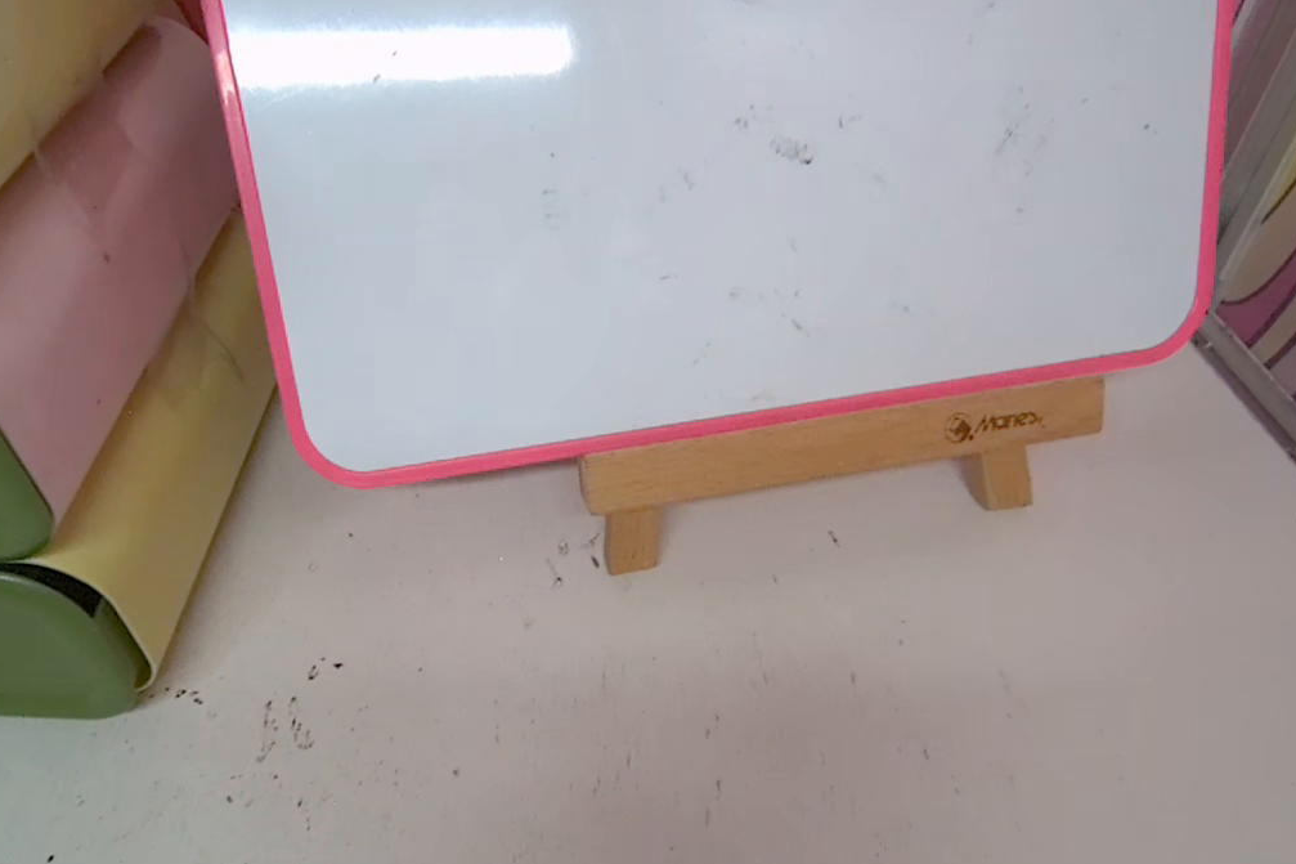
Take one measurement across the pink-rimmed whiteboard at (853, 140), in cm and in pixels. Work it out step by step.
Physical span ~ 34.8 cm
Edge pixels: (234, 140), (1221, 140)
Apparent span = 1221 - 234 = 987 px
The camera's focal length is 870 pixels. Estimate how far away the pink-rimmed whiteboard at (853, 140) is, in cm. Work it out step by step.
Depth = focal length * physical span / apparent span = 870 * 34.8 / 987 = 30.7 cm
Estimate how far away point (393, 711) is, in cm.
30.7
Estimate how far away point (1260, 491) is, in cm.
35.7
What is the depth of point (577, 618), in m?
0.330
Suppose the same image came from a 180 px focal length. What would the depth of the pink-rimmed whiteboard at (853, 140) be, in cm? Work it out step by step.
Depth = focal length * physical span / apparent span = 180 * 34.8 / 987 = 6.3 cm
